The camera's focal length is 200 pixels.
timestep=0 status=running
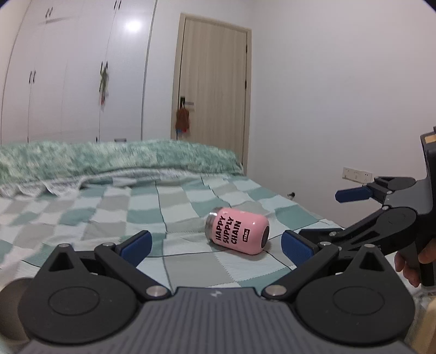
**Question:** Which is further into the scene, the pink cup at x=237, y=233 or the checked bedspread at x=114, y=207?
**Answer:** the checked bedspread

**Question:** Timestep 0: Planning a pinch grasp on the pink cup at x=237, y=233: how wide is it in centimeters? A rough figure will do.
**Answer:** 8cm

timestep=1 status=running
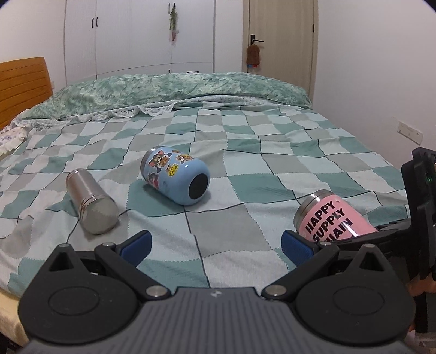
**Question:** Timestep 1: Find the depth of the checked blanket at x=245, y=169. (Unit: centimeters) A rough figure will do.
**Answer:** 44cm

